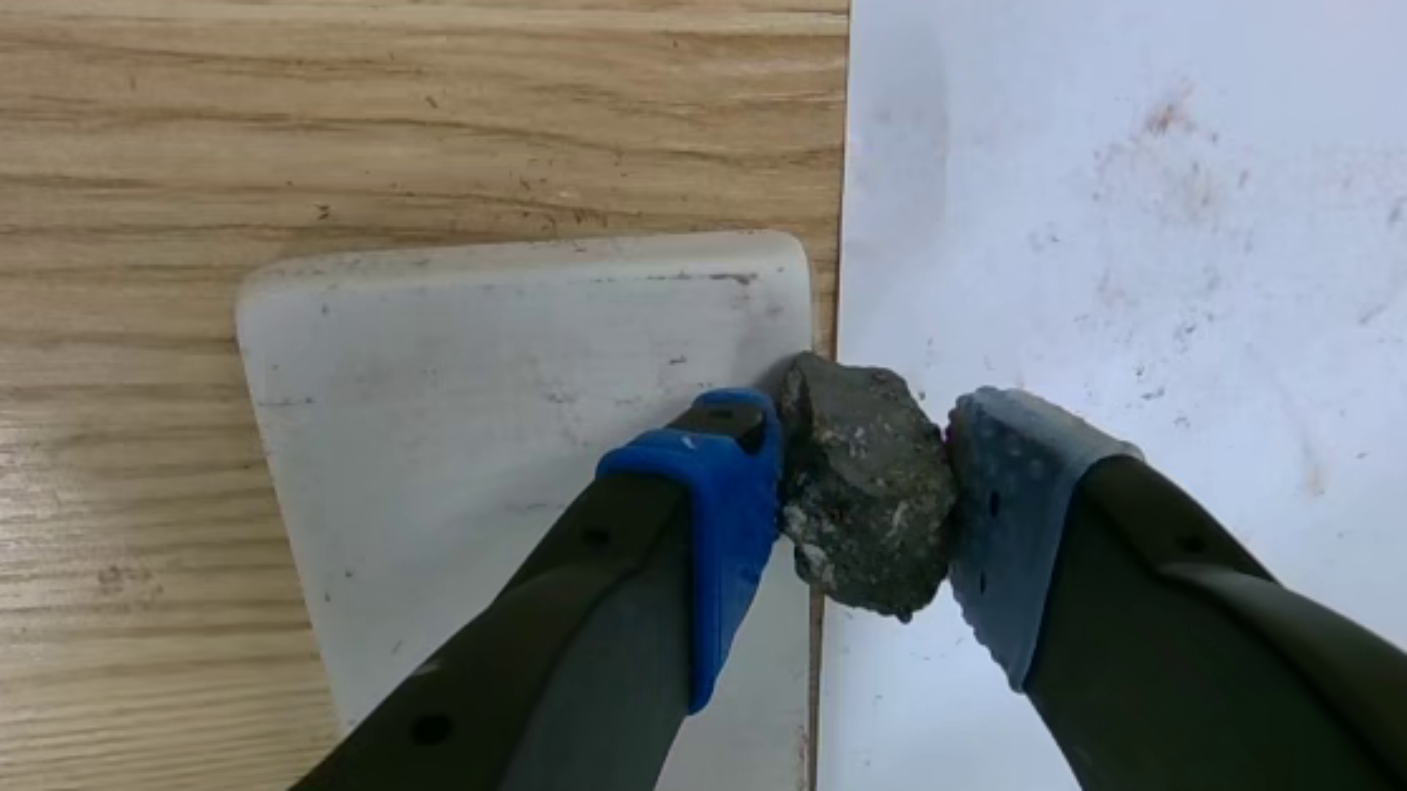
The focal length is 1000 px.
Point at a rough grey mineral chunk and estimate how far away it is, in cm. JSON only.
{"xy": [866, 484], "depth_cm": 12.9}
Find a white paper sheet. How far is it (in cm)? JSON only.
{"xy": [1241, 215], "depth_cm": 13.6}
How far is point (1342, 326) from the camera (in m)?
0.147
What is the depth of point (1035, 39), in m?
0.120
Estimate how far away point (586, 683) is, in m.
0.088
